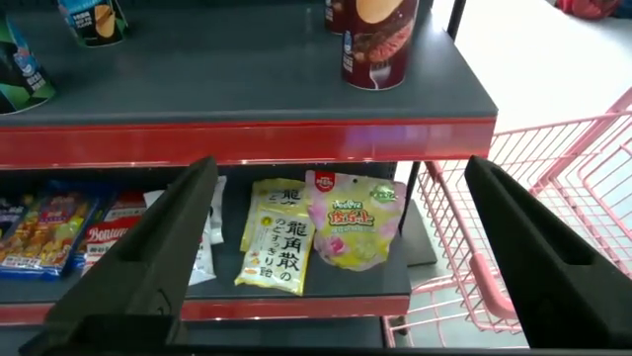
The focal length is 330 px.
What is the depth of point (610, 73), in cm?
225.0
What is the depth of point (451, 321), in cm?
103.1
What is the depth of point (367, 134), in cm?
29.9
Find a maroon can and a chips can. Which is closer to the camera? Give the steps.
Maroon can: pixel (380, 20), depth ≈ 26.9 cm
Chips can: pixel (93, 16), depth ≈ 38.7 cm
Comparison: 26.9 < 38.7
Closer: maroon can
